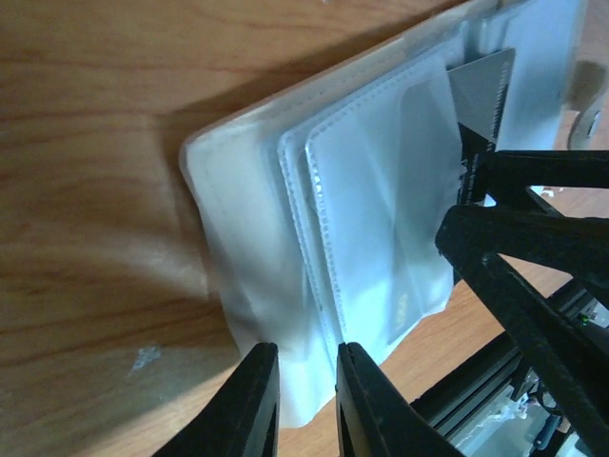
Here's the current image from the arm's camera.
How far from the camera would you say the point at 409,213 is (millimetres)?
~103 millimetres.
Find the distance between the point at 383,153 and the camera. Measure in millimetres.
~83 millimetres.
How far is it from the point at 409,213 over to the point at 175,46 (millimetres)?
~71 millimetres.
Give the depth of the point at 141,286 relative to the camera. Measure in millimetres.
~73 millimetres.
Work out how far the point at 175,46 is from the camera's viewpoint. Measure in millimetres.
~60 millimetres.
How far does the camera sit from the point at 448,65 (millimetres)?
~92 millimetres.
